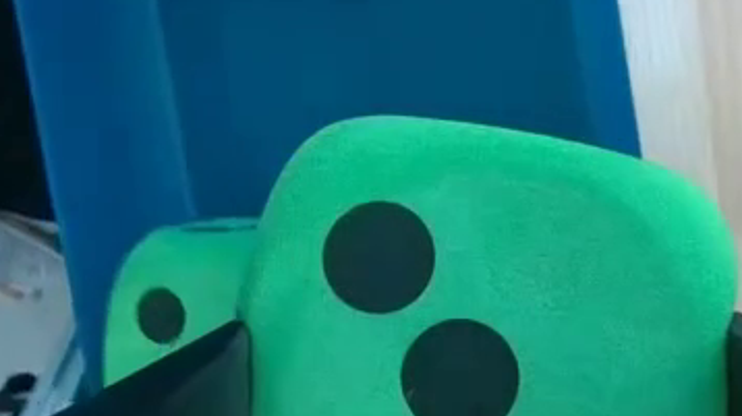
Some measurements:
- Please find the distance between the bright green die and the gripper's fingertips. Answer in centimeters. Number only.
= 1.2
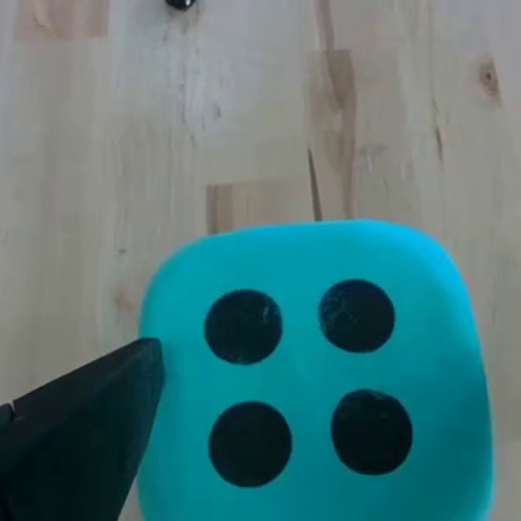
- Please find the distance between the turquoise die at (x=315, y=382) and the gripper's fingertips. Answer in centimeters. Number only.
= 1.0
